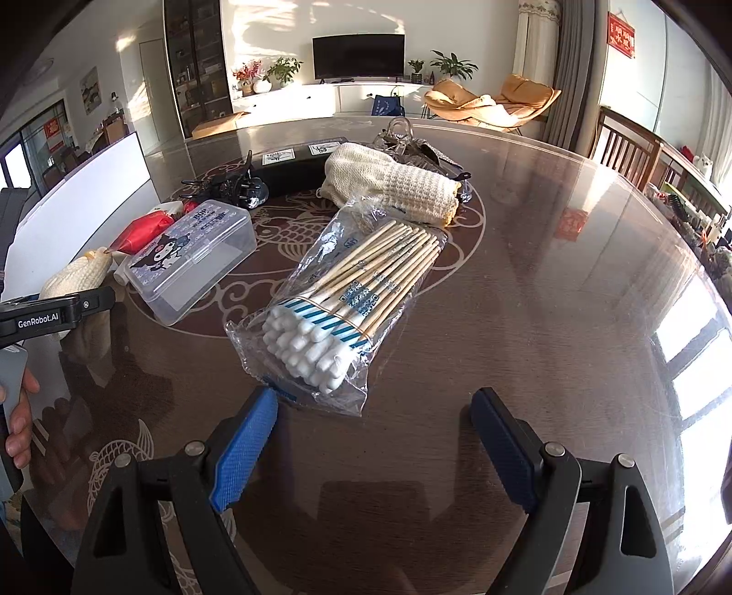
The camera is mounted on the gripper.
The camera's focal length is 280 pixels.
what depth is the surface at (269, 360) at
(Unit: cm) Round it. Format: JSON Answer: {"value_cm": 11}
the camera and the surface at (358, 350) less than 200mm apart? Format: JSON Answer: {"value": true}
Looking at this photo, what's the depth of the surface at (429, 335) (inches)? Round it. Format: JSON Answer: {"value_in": 5}
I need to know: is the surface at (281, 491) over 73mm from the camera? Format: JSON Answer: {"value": true}
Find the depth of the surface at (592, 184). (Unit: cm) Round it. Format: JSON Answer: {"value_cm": 30}
